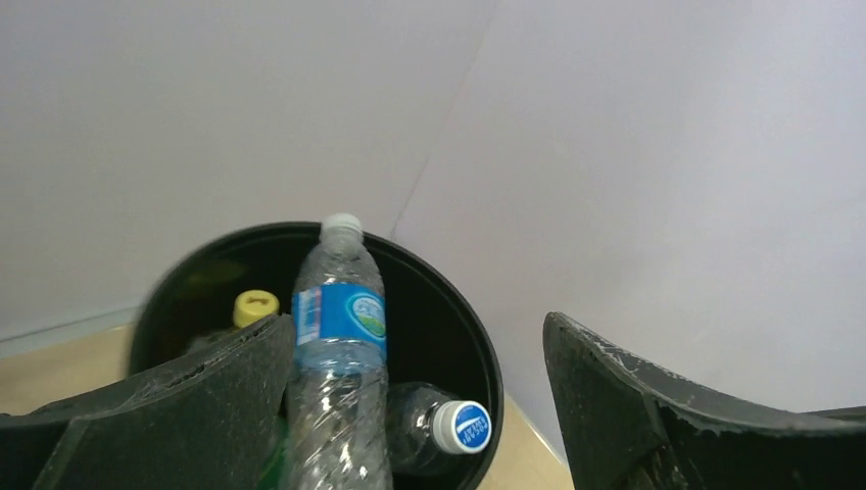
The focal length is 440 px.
**Question:** If the robot picked up the bin @ x=440, y=347 and carried it to the blue-labelled bottle @ x=338, y=380, would that object end up farther from the camera or closer to it than where it started?
**Answer:** Closer

**Question:** which way do i move the gripper sideways to line up with the blue-labelled bottle @ x=338, y=380?
**Answer:** Left

